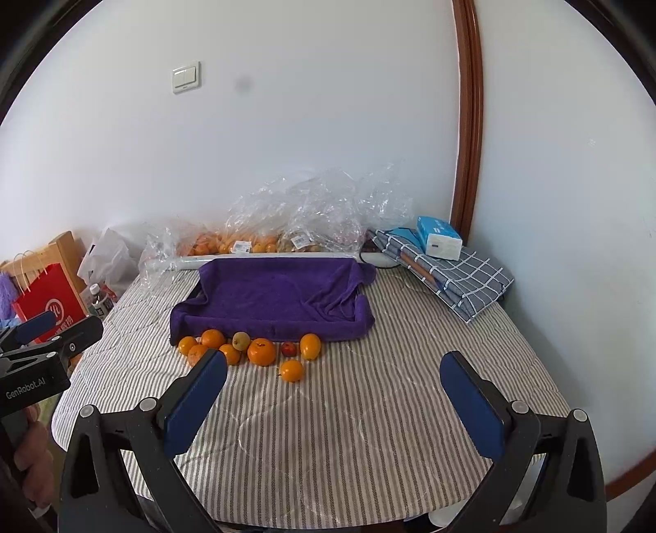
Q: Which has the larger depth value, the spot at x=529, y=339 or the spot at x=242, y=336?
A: the spot at x=529, y=339
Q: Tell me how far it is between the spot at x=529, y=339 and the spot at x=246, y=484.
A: ~619 millimeters
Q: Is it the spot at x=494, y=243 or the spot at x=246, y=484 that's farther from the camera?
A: the spot at x=494, y=243
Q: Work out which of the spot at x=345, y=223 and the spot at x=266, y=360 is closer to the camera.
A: the spot at x=266, y=360
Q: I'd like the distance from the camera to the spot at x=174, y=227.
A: ~522 millimeters
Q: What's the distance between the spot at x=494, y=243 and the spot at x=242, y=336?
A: ~651 millimeters
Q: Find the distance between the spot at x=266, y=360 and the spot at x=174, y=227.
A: ~419 millimeters
